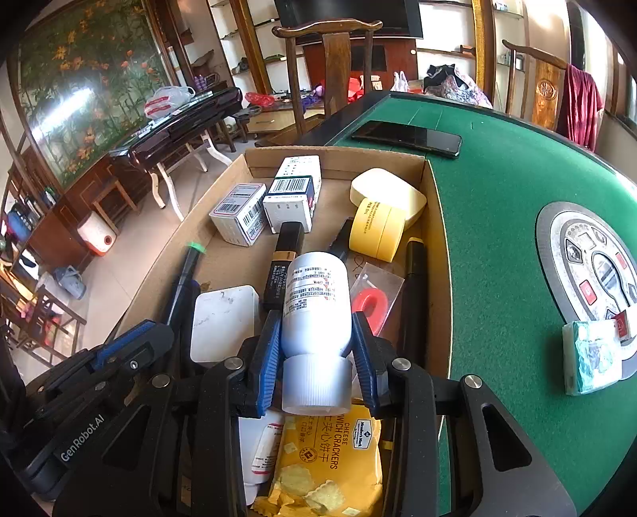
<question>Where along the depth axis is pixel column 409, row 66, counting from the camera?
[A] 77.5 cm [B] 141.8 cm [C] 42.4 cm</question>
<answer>B</answer>
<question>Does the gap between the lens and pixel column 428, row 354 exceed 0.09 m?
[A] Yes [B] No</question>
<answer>A</answer>
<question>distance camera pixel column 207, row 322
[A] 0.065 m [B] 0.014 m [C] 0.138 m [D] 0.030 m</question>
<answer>C</answer>
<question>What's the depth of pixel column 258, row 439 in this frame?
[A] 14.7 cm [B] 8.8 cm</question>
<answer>B</answer>
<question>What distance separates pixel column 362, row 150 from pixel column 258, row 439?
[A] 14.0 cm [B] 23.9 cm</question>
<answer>B</answer>
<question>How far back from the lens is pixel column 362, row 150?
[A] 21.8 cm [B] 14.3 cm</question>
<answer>A</answer>
